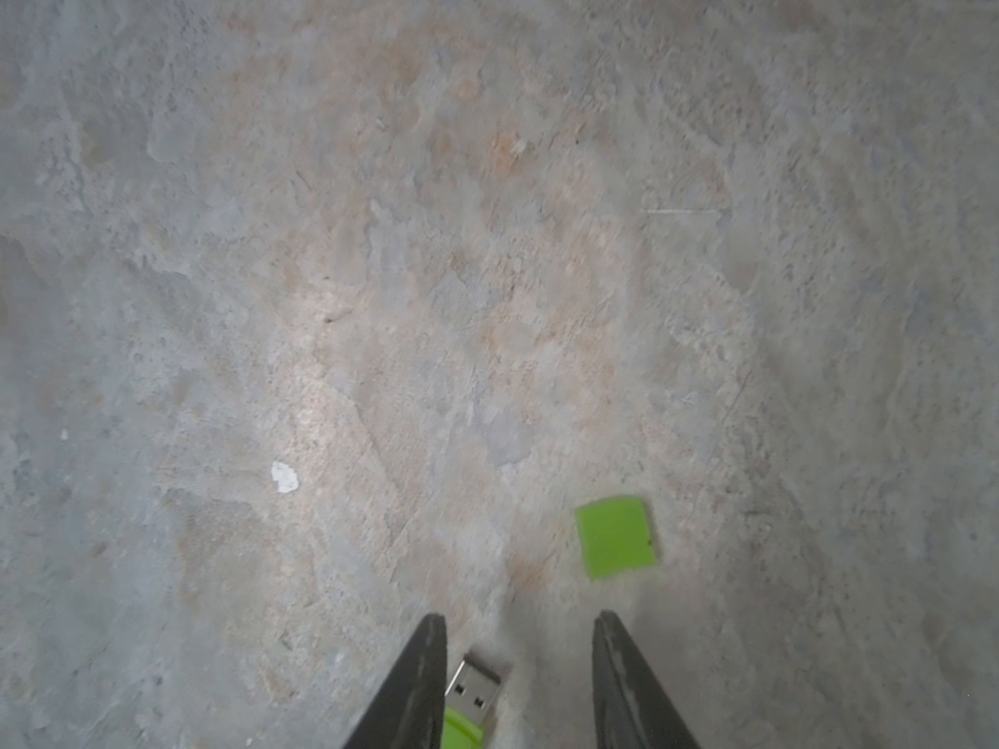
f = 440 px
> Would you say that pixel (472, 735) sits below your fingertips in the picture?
yes
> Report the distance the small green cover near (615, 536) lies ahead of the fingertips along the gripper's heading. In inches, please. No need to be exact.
1 in
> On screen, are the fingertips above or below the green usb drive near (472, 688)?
above
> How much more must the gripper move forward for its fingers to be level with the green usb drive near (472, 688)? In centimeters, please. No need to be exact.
1 cm
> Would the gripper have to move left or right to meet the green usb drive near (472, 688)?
left
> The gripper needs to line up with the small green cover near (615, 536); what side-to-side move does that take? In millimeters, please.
right 27 mm
